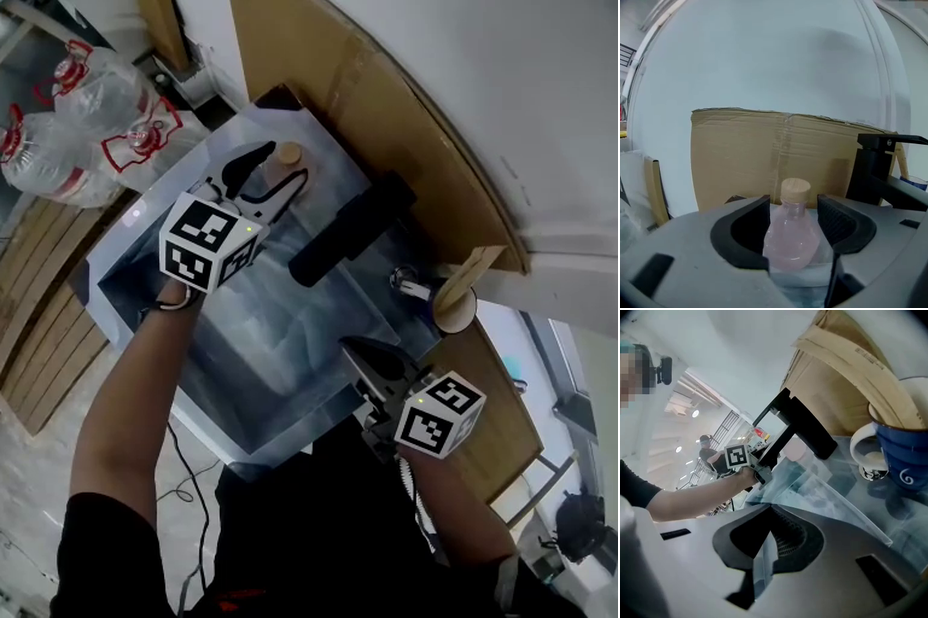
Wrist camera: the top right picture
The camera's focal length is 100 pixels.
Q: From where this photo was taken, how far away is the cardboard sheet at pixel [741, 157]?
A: Approx. 0.25 m
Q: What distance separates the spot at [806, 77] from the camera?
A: Approx. 0.21 m
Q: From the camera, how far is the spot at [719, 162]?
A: Approx. 0.27 m
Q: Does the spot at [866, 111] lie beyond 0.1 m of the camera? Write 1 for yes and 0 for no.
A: 1
